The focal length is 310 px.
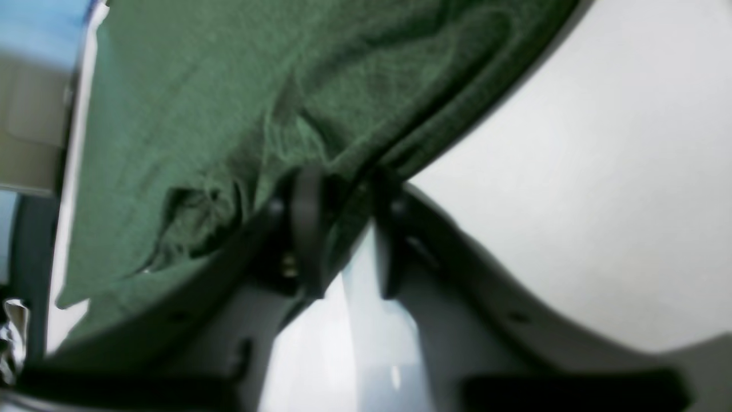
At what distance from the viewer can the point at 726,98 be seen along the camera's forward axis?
0.060 metres

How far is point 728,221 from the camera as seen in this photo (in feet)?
0.192
